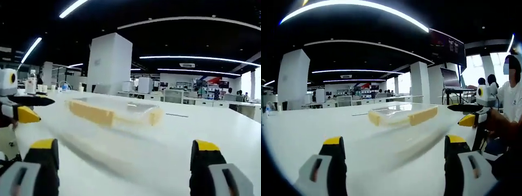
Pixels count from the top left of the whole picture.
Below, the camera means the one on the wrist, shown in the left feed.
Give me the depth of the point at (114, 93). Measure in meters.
3.433
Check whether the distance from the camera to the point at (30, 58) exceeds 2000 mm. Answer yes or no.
yes
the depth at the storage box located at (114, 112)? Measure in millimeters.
169
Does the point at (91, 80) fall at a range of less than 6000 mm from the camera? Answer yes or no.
yes
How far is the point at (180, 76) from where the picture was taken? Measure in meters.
5.127
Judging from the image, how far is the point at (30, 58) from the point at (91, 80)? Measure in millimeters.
4379
